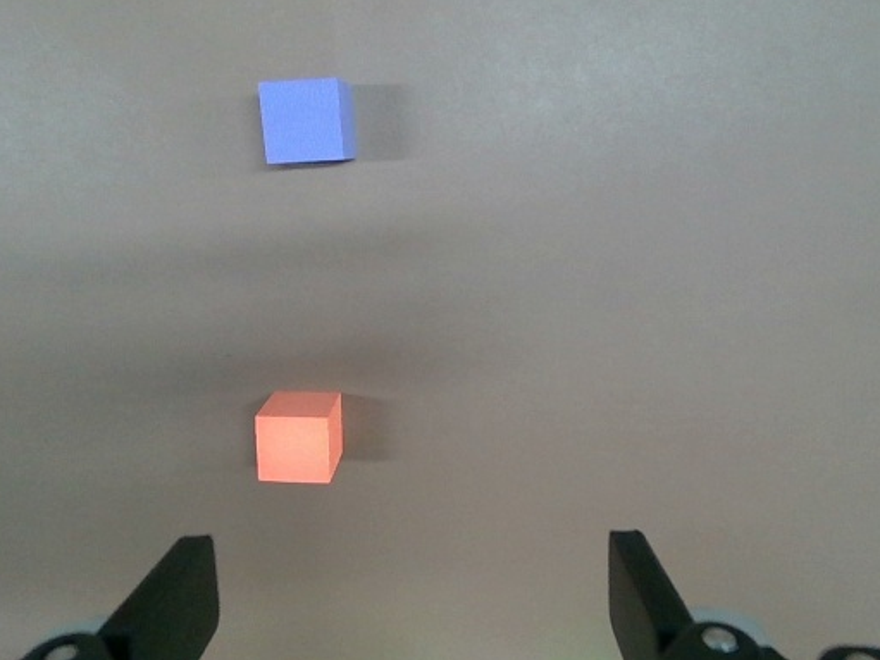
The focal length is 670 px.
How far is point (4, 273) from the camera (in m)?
0.591
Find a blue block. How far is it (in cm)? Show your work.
Pixel: (305, 112)
Endpoints: (305, 80), (309, 163)
Size in pixels = √((309 - 305)² + (163 - 80)²) = 83 px
True size ≈ 6.0 cm
Depth = focal length · true size / size in pixels = 670 · 6.0 / 83 = 48.4 cm
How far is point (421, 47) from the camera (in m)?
0.537
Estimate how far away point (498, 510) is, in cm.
63.9
